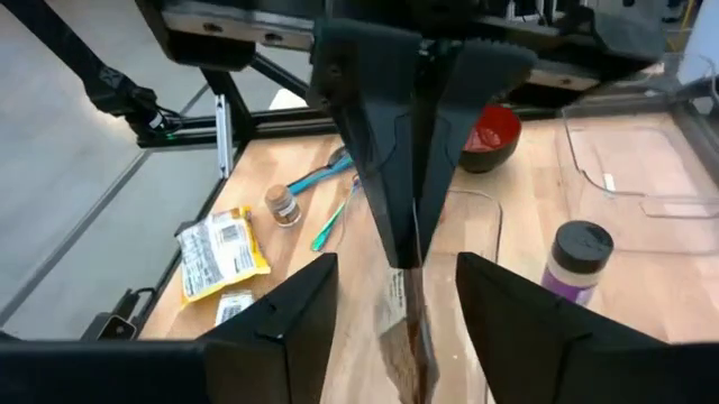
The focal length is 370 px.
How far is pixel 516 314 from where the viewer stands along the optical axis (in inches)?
2.83

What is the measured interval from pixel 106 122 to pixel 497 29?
3.594 m

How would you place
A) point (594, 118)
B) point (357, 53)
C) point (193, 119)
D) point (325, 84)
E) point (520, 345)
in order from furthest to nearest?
point (193, 119) → point (594, 118) → point (325, 84) → point (357, 53) → point (520, 345)

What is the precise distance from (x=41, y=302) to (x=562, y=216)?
225.9cm

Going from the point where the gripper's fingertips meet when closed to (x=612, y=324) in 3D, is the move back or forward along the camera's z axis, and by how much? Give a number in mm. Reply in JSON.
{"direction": "back", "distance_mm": 47}

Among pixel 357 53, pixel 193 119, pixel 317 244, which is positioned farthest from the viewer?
pixel 193 119

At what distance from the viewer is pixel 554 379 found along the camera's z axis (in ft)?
0.199

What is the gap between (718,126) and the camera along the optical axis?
18.33 inches

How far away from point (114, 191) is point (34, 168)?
999 millimetres

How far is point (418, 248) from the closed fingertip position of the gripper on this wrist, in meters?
0.014

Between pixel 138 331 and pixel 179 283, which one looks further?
pixel 179 283

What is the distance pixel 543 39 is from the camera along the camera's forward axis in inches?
5.22

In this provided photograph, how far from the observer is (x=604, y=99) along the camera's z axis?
56.7cm

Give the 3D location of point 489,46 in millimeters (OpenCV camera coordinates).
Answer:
(40, -50, 114)

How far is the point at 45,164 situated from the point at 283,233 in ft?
10.249

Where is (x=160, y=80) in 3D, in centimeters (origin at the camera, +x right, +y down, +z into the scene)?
(-168.5, -103.8, 300.7)

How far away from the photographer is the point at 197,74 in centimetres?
294.9

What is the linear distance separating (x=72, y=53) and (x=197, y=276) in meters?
0.497

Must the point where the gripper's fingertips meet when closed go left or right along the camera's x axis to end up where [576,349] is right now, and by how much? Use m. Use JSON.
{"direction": "right", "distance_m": 0.023}

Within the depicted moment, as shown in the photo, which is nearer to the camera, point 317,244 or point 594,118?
point 317,244

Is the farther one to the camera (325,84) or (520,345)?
(325,84)

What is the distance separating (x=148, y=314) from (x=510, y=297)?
1.813 feet

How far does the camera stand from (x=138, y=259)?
5.861 ft

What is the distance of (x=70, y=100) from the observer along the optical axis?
134.46 inches

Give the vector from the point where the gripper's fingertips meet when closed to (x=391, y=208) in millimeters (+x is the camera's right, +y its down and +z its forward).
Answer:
(-1, -17, 10)

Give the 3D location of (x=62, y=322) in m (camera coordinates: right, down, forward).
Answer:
(-1.348, 0.535, 1.614)

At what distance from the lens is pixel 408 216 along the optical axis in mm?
120
